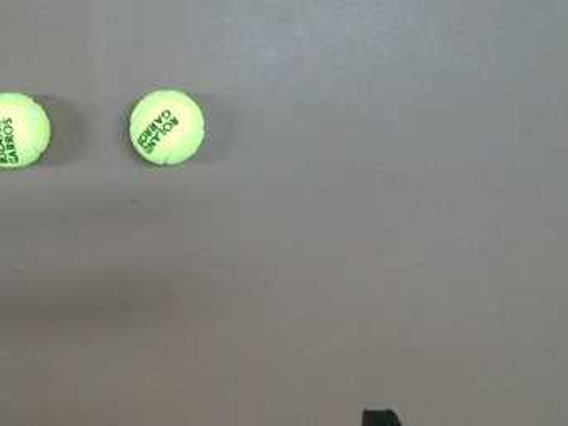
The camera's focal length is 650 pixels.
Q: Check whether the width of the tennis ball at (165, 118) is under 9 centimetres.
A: yes
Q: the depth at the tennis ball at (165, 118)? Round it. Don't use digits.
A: fifty-six centimetres
